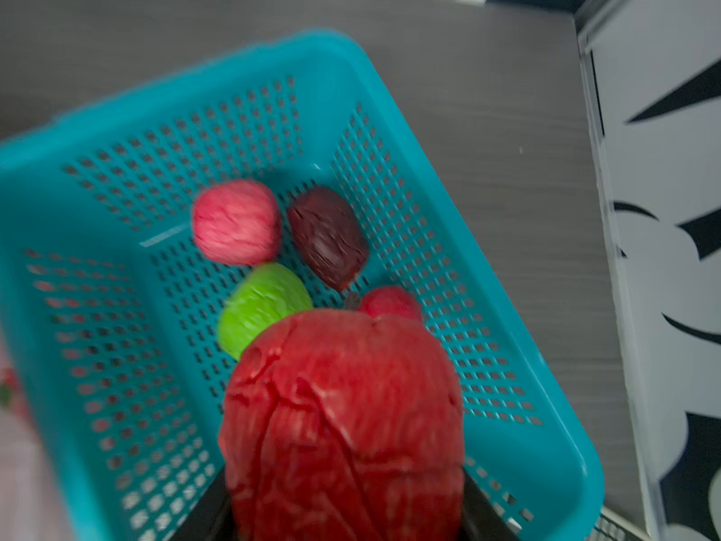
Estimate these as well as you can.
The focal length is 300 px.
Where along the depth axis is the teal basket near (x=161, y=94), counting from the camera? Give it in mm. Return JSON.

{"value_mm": 178}

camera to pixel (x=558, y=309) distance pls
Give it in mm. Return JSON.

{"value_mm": 320}

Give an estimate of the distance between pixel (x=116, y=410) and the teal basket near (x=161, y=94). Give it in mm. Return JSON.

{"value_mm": 180}

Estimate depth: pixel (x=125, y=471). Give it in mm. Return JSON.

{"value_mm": 164}

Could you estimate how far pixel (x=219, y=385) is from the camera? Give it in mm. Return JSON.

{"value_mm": 249}

